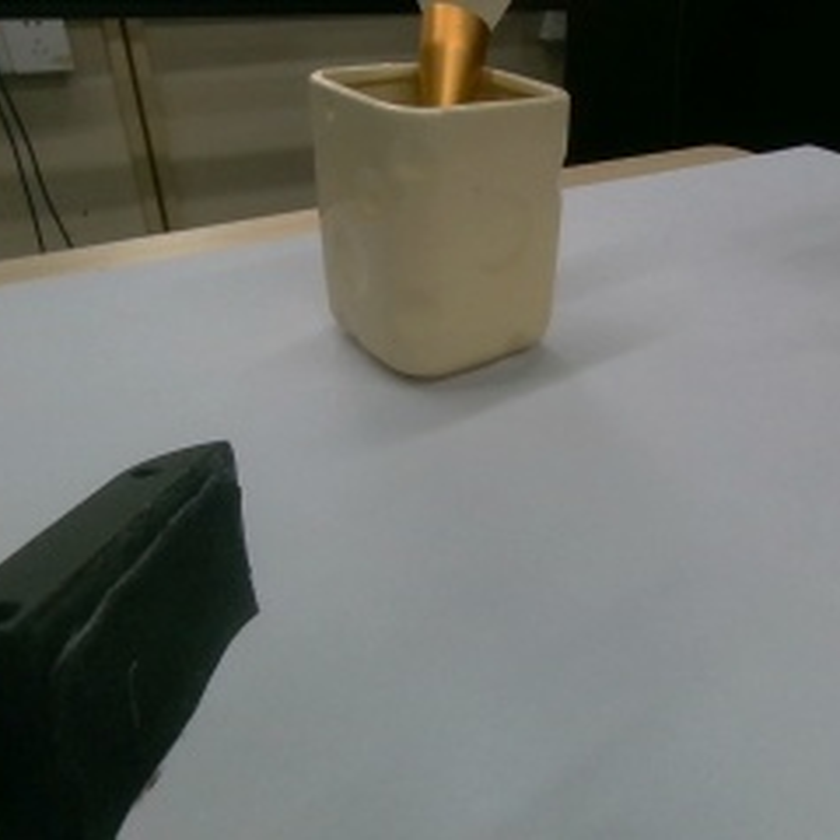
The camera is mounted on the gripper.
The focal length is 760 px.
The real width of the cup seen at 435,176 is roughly 9.6 cm.
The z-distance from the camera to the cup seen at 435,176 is 26.3 cm.
